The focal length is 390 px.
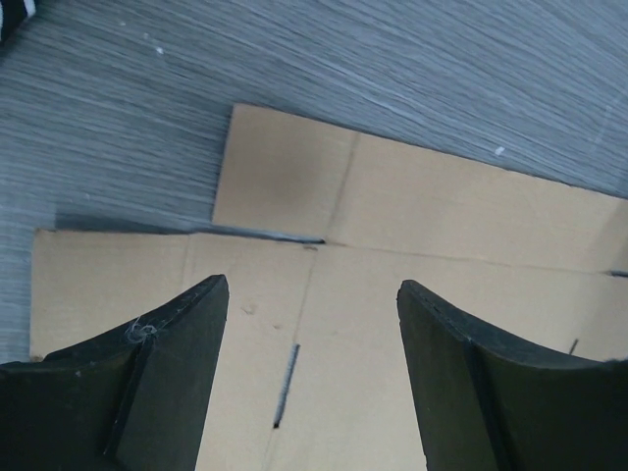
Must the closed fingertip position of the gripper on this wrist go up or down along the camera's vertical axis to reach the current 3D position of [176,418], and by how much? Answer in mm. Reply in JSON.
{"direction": "down", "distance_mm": 29}

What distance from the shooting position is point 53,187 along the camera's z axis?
14.9cm

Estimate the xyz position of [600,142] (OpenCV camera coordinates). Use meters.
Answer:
(0.187, -0.062, 0.249)

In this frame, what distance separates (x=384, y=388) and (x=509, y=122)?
183mm

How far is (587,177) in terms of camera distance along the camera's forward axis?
0.256 m

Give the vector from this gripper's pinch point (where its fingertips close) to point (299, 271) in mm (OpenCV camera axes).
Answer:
(-5, 1, 53)

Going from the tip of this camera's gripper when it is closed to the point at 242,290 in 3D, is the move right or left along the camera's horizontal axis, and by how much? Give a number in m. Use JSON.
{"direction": "left", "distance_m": 0.034}

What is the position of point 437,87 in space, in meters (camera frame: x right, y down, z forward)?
(0.062, -0.076, 0.193)

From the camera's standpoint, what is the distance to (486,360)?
0.073m

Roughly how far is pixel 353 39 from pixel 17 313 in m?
0.187

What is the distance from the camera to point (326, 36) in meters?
0.166

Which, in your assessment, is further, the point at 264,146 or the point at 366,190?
the point at 366,190

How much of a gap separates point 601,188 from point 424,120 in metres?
0.161

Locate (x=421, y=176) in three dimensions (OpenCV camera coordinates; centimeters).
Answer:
(5.8, -3.3, 20.9)

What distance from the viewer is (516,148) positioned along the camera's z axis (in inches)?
8.89

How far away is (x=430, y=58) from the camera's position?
0.611ft

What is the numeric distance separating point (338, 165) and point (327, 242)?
0.134ft

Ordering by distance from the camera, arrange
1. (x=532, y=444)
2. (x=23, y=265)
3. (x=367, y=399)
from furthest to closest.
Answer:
(x=367, y=399) > (x=23, y=265) > (x=532, y=444)

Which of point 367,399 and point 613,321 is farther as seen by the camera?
point 613,321

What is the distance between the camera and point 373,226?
0.685ft

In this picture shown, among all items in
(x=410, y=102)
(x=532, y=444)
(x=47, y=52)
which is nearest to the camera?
(x=532, y=444)

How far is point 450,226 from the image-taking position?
229 millimetres

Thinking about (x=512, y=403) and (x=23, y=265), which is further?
(x=23, y=265)

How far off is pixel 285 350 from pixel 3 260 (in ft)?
0.451

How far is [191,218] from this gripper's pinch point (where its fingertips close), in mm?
63

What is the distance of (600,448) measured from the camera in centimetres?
4.9

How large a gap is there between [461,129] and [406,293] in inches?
4.64
